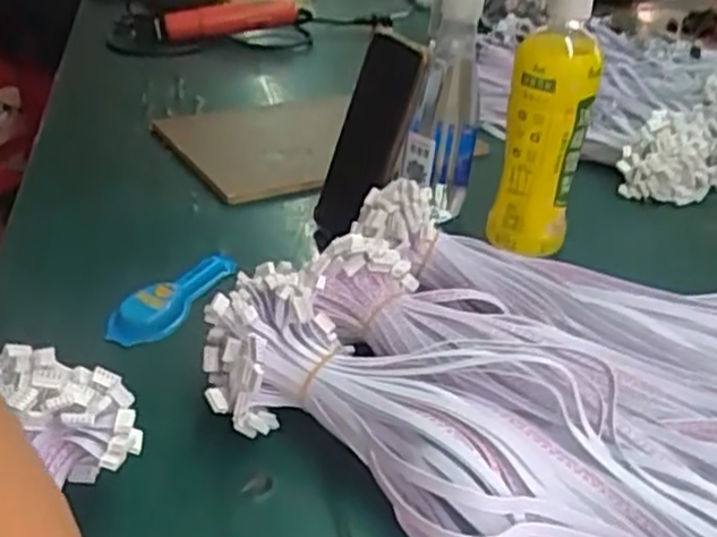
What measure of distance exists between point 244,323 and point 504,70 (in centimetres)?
67.3

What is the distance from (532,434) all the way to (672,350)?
0.466 feet

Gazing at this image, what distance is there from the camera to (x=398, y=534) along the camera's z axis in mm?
399

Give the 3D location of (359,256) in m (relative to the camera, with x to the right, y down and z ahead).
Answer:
(0.001, -0.008, 0.506)

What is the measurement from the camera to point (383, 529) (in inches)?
15.90

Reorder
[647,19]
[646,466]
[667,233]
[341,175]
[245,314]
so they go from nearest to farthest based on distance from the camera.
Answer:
[646,466] < [245,314] < [341,175] < [667,233] < [647,19]

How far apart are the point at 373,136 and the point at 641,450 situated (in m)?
0.339

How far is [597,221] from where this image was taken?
778 mm

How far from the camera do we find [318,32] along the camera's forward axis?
1.331 meters

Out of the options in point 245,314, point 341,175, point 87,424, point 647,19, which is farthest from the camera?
point 647,19

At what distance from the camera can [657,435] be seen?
0.429 m

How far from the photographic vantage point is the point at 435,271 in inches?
22.62

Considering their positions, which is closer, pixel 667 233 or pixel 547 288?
pixel 547 288

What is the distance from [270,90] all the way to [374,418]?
2.785 ft

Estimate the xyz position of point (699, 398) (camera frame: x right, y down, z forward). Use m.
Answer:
(0.198, 0.076, 0.462)

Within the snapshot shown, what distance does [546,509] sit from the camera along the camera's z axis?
0.367 m

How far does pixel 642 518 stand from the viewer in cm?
38.2

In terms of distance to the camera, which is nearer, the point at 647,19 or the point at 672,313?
the point at 672,313

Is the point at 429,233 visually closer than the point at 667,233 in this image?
Yes

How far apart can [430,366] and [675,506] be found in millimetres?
139

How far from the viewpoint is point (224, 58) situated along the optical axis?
1246mm

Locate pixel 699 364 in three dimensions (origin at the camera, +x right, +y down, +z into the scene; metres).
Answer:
(0.210, 0.059, 0.490)

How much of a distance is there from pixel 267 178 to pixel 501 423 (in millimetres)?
483
